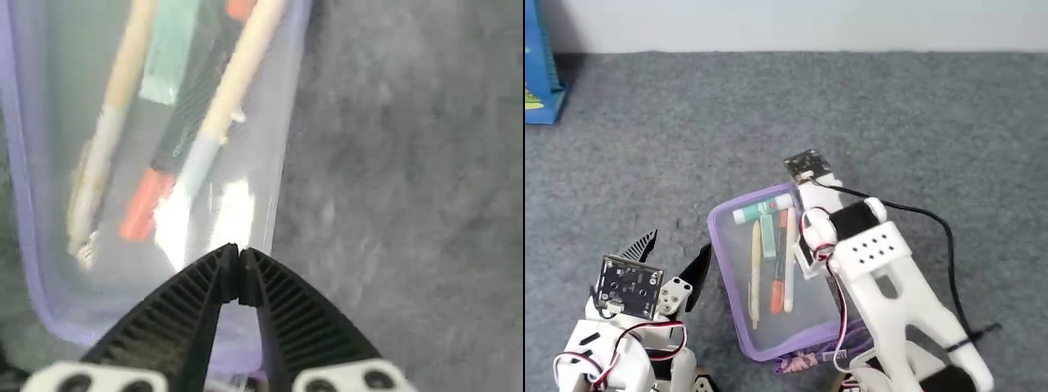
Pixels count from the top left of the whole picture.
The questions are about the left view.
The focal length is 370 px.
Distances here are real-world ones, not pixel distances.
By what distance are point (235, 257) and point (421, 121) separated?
0.114 metres

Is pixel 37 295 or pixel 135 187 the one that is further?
pixel 37 295

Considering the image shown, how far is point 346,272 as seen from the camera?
0.202 meters

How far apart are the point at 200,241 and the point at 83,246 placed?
0.063 m

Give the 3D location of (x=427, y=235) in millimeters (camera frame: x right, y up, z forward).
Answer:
(84, -21, 195)

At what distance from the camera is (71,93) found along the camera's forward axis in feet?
0.569

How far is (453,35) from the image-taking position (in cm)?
16.5

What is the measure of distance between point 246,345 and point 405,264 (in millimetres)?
103

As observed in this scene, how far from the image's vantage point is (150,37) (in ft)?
0.544

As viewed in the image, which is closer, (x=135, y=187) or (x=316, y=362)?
(x=316, y=362)

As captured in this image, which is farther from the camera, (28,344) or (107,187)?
(28,344)

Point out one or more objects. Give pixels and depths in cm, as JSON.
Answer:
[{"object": "pens", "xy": [148, 205], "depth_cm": 19.1}]

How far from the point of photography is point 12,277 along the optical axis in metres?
0.205

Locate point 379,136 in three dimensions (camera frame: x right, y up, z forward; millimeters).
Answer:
(53, 29, 179)

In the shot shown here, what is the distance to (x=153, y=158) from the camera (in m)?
0.183

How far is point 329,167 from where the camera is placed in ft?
0.603

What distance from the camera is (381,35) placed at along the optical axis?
6.50 inches
